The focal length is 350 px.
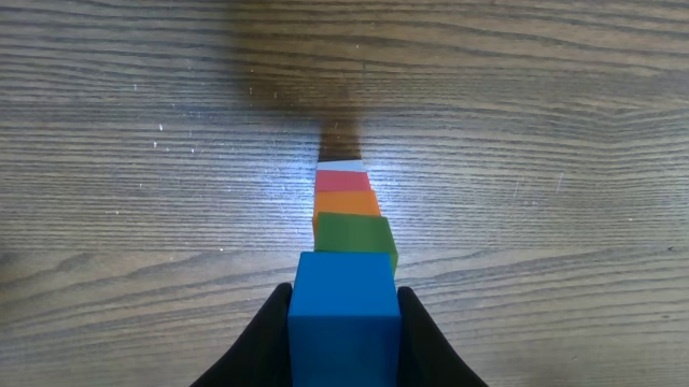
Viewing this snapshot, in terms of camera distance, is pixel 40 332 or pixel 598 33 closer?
pixel 598 33

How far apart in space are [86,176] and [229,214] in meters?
0.083

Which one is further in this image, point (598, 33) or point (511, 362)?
point (511, 362)

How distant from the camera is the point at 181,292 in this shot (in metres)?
0.236

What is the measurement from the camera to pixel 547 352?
269 mm

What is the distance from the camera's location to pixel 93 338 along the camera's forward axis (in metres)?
0.248

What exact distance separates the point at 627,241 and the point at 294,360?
258 millimetres

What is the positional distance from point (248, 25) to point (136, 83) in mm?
67

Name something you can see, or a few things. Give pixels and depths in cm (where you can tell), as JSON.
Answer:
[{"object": "pale cube", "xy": [342, 166], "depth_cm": 19.7}, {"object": "green cube", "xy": [355, 235]}, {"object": "blue cube", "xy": [345, 316], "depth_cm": 7.9}, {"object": "orange cube", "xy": [347, 202]}]

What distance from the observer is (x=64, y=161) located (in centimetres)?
19.9

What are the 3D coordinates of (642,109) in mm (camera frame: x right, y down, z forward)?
(169, -50, 198)

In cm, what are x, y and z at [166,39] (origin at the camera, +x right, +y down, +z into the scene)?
(-8.9, -8.0, 17.6)

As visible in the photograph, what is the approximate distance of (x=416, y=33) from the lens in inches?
7.06

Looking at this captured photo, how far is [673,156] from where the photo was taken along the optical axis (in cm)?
20.9

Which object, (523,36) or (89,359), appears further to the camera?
(89,359)

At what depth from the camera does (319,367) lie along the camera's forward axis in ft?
0.272

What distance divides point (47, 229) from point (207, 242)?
0.096m

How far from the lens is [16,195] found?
205 millimetres
